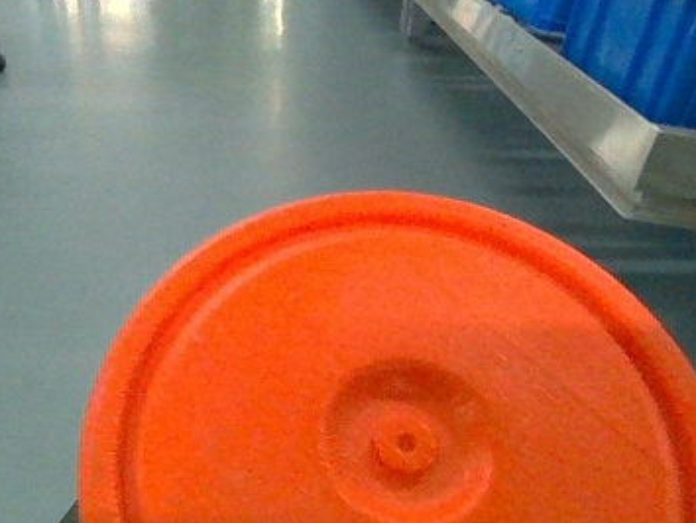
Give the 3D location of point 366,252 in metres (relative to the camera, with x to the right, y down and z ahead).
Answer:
(0.001, -0.001, 0.065)

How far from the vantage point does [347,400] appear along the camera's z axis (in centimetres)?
6.4

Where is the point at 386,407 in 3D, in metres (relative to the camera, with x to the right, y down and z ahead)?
(0.003, 0.012, 0.064)

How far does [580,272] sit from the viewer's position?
6.7cm

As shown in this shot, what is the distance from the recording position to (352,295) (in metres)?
0.07

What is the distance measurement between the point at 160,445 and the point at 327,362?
15 millimetres

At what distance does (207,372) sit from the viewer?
0.206 ft

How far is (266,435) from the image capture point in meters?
0.06

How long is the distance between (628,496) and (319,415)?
0.03 meters

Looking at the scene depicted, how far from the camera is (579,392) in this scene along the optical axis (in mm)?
65

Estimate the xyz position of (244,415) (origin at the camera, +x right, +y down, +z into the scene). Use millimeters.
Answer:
(-8, 12, 63)

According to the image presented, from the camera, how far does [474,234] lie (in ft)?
0.22

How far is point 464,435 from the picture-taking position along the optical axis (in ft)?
0.21

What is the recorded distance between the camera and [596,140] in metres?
1.00

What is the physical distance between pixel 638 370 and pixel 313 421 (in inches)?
1.04

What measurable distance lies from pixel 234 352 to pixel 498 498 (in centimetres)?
2.4
